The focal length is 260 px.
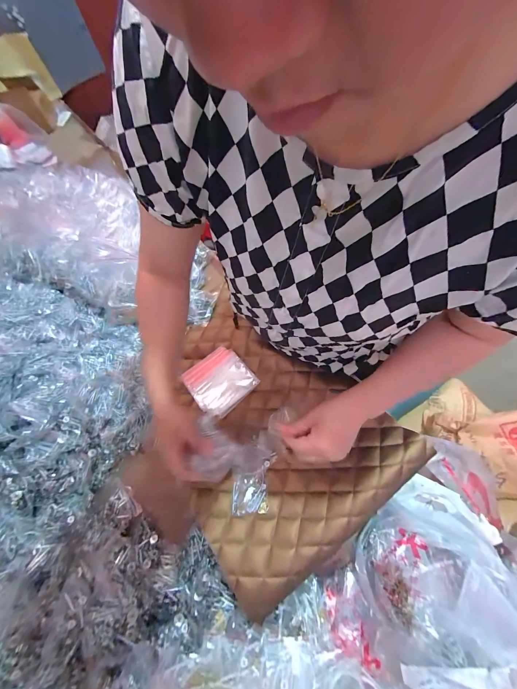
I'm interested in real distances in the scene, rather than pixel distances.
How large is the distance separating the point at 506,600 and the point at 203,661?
17.37 inches

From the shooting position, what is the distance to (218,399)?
586 millimetres

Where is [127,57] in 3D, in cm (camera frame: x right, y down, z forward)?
(-9.6, -21.0, 19.1)

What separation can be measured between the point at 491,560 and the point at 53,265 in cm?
101.2

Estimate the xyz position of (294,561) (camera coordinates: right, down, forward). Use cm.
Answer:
(5.9, 35.3, 42.6)

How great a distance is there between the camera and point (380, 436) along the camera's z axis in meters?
0.516

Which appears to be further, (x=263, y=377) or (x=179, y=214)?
(x=263, y=377)

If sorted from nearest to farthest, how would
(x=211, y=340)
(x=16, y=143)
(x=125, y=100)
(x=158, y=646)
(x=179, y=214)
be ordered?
(x=125, y=100) < (x=179, y=214) < (x=158, y=646) < (x=211, y=340) < (x=16, y=143)

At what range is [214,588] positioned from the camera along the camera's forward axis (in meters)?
0.439

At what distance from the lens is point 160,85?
0.628 feet

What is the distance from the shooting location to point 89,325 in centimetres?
60.8

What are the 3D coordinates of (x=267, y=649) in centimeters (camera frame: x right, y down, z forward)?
(1.3, 44.6, 38.2)

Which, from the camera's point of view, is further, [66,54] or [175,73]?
[66,54]

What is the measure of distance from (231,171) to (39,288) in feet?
2.038

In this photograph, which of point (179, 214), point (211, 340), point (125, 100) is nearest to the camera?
point (125, 100)

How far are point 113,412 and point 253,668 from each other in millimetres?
459

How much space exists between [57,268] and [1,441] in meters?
0.375

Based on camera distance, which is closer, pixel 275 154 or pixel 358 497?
pixel 275 154

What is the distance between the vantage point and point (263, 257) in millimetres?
266

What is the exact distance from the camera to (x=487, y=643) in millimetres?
350

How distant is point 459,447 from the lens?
0.807 m

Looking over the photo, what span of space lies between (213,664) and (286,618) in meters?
0.118

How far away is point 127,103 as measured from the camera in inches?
8.30
